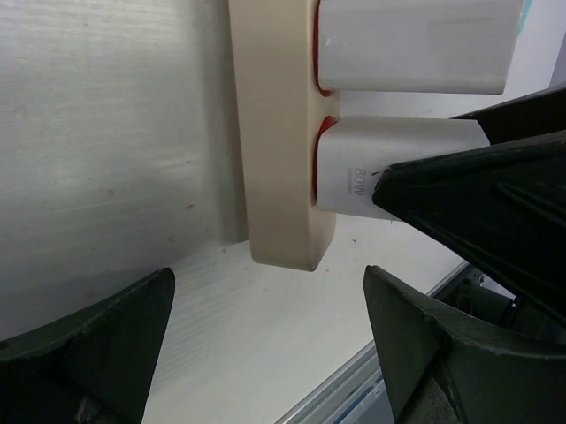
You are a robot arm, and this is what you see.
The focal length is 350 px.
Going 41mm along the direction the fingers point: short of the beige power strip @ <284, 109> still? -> No.
